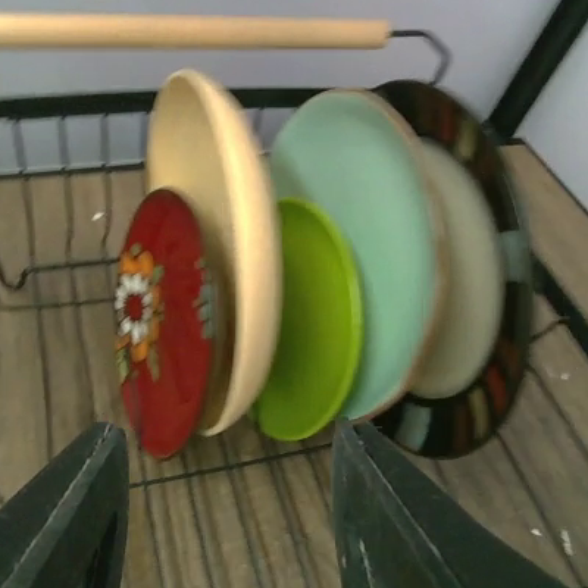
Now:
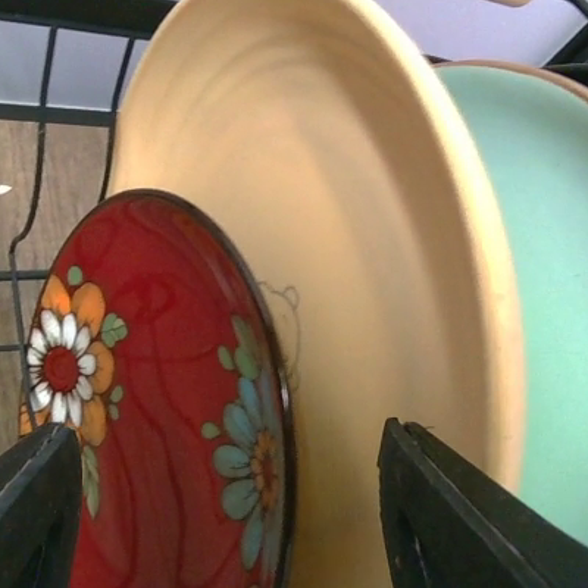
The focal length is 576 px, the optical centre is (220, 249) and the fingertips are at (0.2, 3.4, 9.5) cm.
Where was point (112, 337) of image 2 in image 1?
[157, 279]
